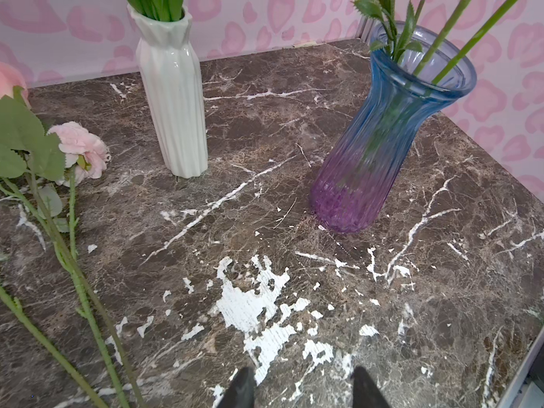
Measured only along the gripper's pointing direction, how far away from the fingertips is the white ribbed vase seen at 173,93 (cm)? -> 24.1 centimeters.
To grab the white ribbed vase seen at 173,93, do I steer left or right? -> Left.
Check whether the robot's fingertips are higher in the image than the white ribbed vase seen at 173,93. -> No.
